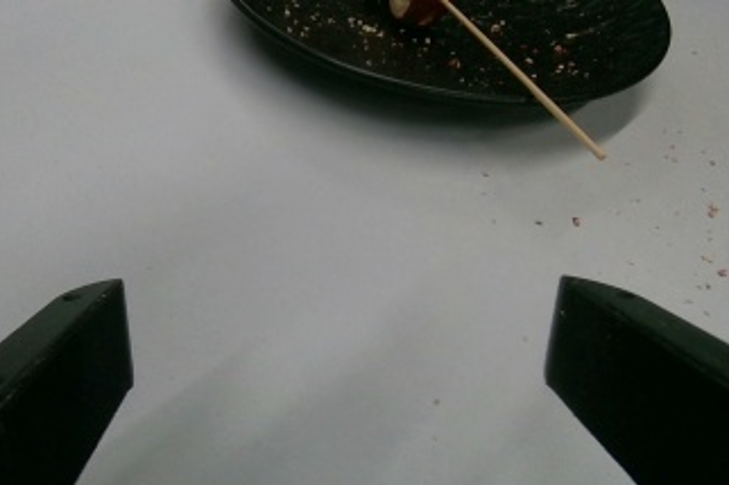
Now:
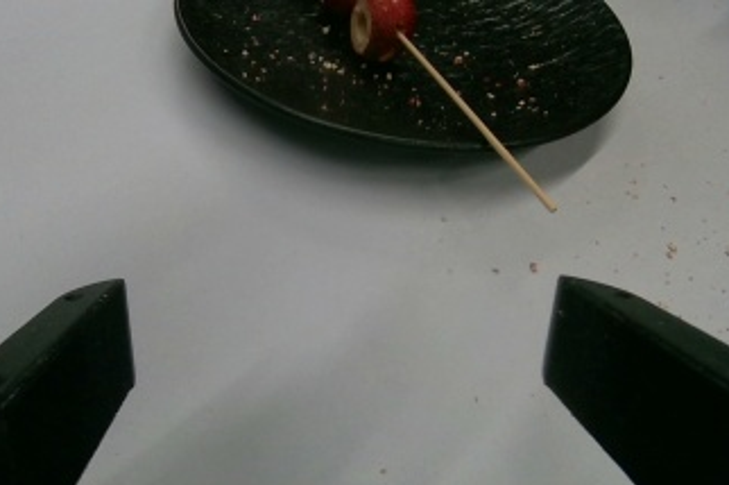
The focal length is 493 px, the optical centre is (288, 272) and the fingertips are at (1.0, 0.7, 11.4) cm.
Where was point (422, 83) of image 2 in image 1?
[461, 47]
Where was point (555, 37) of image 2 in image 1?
[591, 8]
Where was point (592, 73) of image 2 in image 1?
[630, 41]
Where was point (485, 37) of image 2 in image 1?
[521, 9]
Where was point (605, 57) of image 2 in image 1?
[643, 26]
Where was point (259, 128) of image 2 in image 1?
[298, 85]
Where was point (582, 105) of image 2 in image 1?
[623, 68]
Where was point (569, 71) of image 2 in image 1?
[607, 39]
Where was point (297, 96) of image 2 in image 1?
[340, 52]
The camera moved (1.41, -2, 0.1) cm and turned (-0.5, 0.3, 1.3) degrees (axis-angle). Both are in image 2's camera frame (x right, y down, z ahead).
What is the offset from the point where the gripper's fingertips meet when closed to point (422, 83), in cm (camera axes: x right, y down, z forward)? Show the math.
Match in image 1: (461, 47)
Lens distortion: small
Corrected for the turn = (461, 47) rotated by (0.5, -0.3, -1.3) degrees = (454, 38)
Disparity in y = 38 - 83 = -45 px
Pixels from centre = 38 - 272 = -234 px
Depth = (focal length * move down - pixels from centre * move ahead) / disparity = (493 * (-2) - (-234) * 0.1) / (-45) = (-986 - (-23.4)) / (-45) = -962.6 / (-45) = 21.4 cm
Right of the camera = (x - centre x) * depth / focal length = (422 - 288) * 21.4 / 493 = 5.8 cm
Down from the camera = (y - centre y) * depth / focal length = (83 - 272) * 21.4 / 493 = -8.2 cm
Offset = (right, down, depth) - fingertips = (5.8, -8.2, 21.4) - (1.0, 0.7, 11.4) = (4.8, -8.9, 10.0) cm
If I closed now, would that point be between the fingertips? no
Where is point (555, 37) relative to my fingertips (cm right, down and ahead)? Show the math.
Match in image 1: (591, 8)
Lens distortion: small
Corrected for the turn = (591, 8) rotated by (0.5, -0.3, -1.3) degrees = (583, -4)
Disparity in y = -4 - 37 = -41 px
Pixels from centre = -4 - 272 = -276 px
Depth = (focal length * move down - pixels from centre * move ahead) / disparity = (493 * (-2) - (-276) * 0.1) / (-41) = (-986 - (-27.6)) / (-41) = -958.4 / (-41) = 23.4 cm
Right of the camera: about 12.8 cm
Down from the camera: about -11.3 cm
Offset = (right, down, depth) - fingertips = (12.8, -11.3, 23.4) - (1.0, 0.7, 11.4) = (11.8, -12.0, 12.0) cm
If I closed now, would that point be between the fingertips? no
